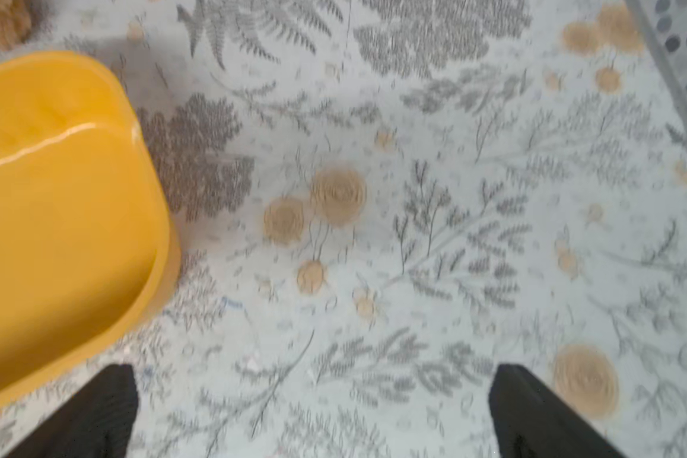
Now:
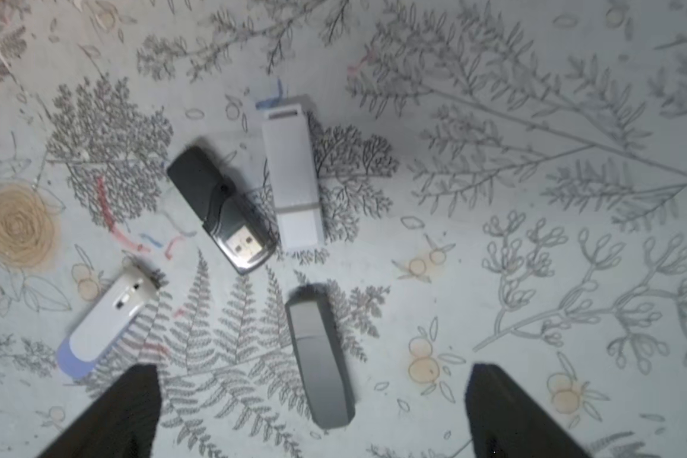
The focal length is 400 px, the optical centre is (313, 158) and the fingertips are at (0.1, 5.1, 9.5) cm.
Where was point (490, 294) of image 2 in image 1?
out of view
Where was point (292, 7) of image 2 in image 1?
[227, 409]
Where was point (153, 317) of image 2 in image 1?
out of view
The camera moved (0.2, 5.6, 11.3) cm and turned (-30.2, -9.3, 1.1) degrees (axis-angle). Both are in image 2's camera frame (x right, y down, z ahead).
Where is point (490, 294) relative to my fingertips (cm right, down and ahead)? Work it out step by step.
Match in image 1: out of view, so can't triangulate
Depth by eye ≈ 16.3 cm
Right of the camera ≈ 7.3 cm
Down from the camera ≈ 5.2 cm
Offset = (right, down, depth) − fingertips = (7.3, 5.2, 16.3) − (0.1, 5.1, 9.5) = (7.2, 0.1, 6.8) cm
Between the fingers? no
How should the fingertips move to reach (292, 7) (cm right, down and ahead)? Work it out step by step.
Match in image 1: (227, 409)
Lens distortion: small, but non-square pixels can throw off triangulation
Depth by eye ≈ 15.8 cm
Right of the camera ≈ -0.8 cm
Down from the camera ≈ -5.6 cm
Offset = (right, down, depth) − fingertips = (-0.8, -5.6, 15.8) − (0.1, 5.1, 9.5) = (-0.9, -10.7, 6.3) cm
Between the fingers? no
